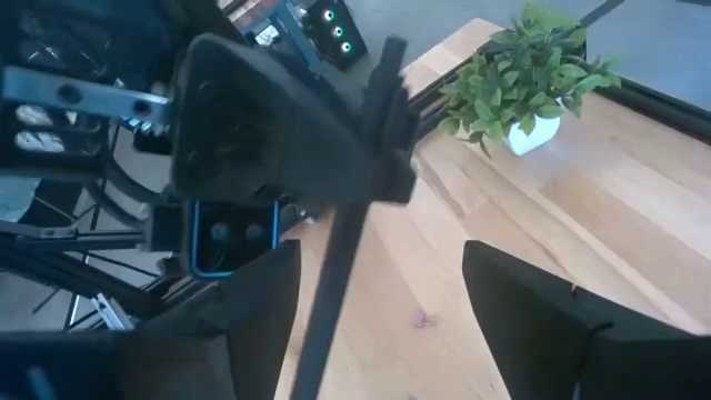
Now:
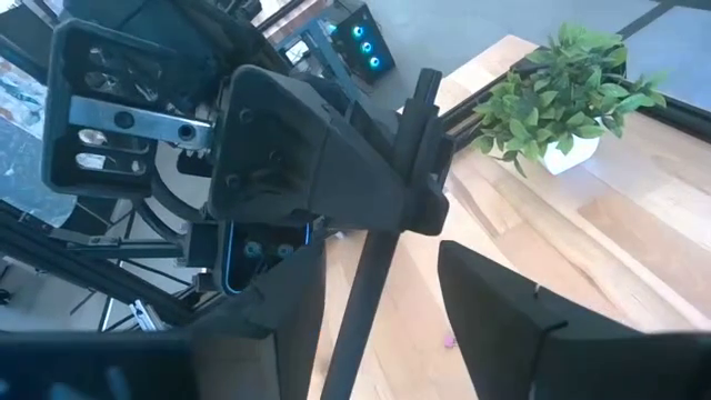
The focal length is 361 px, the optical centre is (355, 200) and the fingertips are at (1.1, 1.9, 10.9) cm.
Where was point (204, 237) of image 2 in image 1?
[168, 220]
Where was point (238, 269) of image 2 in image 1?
[205, 251]
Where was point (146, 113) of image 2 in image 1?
[93, 88]
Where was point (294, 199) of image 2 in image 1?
[262, 174]
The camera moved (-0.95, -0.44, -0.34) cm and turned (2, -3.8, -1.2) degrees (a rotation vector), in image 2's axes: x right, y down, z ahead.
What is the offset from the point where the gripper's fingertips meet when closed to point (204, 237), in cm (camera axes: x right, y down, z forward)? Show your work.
In image 1: (168, 220)
Lens distortion: small
Without the rotation = (168, 220) rotated by (-2, 3.8, 1.2) degrees = (197, 228)
Disparity in y = 228 − 237 = -9 px, too small to triangulate
Estimated depth ≈ 17.5 cm
Right of the camera = (x − centre x) × depth ÷ focal length = (204 − 355) × 17.5 ÷ 361 = -7.3 cm
Down from the camera = (y − centre y) × depth ÷ focal length = (237 − 200) × 17.5 ÷ 361 = 1.8 cm
From the fingertips = (right, down, depth) − fingertips = (-7.3, 1.8, 17.5) − (1.1, 1.9, 10.9) = (-8.4, -0.1, 6.6) cm
Between the fingers? no
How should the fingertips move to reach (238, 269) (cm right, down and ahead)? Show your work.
In image 1: (205, 251)
Lens distortion: small
Without the rotation = (205, 251) rotated by (-2, 3.8, 1.2) degrees = (231, 260)
Disparity in y = 260 − 269 = -9 px, too small to triangulate
Estimated depth ≈ 17.1 cm
Right of the camera = (x − centre x) × depth ÷ focal length = (238 − 355) × 17.1 ÷ 361 = -5.5 cm
Down from the camera = (y − centre y) × depth ÷ focal length = (269 − 200) × 17.1 ÷ 361 = 3.3 cm
From the fingertips = (right, down, depth) − fingertips = (-5.5, 3.3, 17.1) − (1.1, 1.9, 10.9) = (-6.6, 1.4, 6.2) cm
Between the fingers? no
